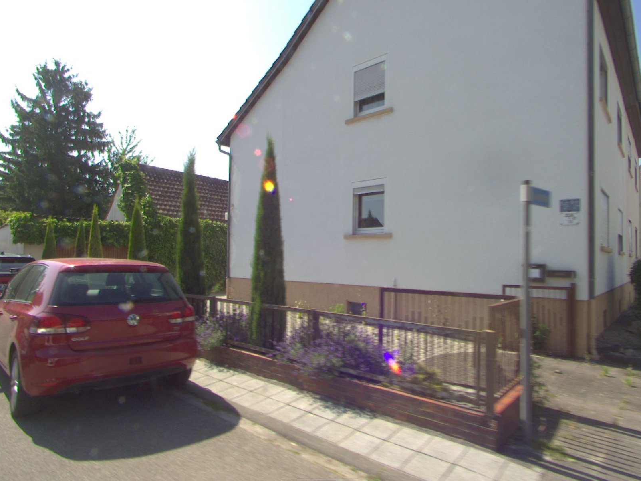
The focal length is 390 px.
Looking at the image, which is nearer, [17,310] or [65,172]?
[17,310]

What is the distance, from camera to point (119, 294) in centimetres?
404

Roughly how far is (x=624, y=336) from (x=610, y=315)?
4.64 feet

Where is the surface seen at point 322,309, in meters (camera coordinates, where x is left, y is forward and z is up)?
(-0.04, 9.88, -1.66)

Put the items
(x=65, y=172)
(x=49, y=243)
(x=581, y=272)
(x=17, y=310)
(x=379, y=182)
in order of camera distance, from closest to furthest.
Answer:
(x=17, y=310) < (x=581, y=272) < (x=379, y=182) < (x=49, y=243) < (x=65, y=172)

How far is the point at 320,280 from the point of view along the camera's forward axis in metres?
9.99

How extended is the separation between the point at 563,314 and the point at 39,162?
4251 centimetres

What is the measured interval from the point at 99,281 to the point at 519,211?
256 inches

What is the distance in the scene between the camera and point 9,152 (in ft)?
117

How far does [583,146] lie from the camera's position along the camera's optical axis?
6.30 meters

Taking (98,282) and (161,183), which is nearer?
(98,282)

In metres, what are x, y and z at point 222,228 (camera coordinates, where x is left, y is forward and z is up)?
(4.44, 17.83, 0.51)

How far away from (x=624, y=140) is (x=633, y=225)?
4273mm

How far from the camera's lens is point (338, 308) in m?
9.19

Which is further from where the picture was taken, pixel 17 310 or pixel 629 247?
pixel 629 247

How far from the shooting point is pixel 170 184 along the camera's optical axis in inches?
720

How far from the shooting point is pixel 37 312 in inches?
143

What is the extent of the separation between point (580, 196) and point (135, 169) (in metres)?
16.7

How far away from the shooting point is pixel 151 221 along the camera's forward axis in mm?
15491

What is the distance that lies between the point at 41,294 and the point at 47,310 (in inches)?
11.8

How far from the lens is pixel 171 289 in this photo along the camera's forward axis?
4611 millimetres

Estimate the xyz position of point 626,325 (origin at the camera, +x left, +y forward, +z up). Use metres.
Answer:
(-6.96, 8.88, -1.86)

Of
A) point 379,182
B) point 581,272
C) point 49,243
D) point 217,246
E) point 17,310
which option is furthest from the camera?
point 217,246
